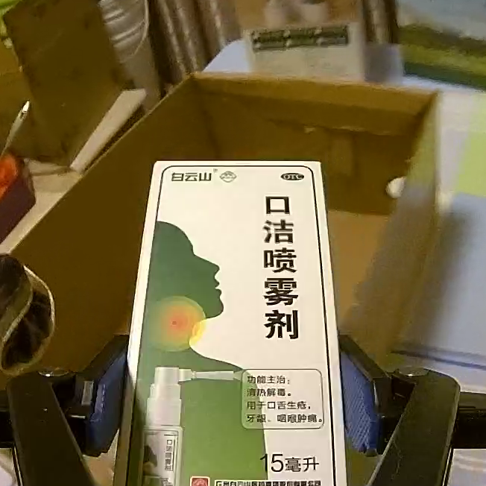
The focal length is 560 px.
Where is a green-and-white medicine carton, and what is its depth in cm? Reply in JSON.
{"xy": [232, 332], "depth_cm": 13.3}
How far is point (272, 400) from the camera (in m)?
0.12
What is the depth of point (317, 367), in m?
0.13
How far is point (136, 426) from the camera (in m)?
0.12
